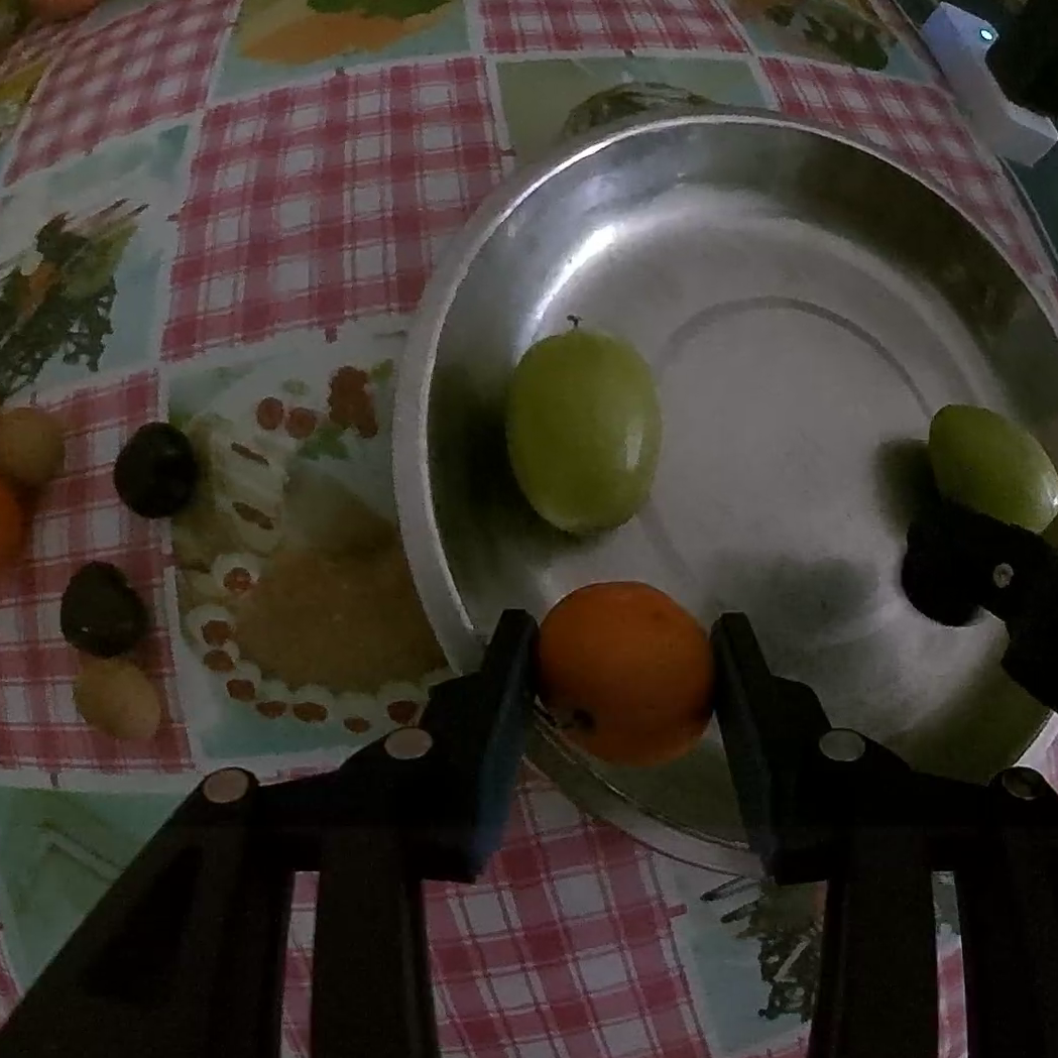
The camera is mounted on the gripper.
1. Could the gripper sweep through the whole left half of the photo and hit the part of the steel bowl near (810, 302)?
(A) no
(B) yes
(A)
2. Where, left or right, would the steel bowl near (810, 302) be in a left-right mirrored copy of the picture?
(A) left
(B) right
(A)
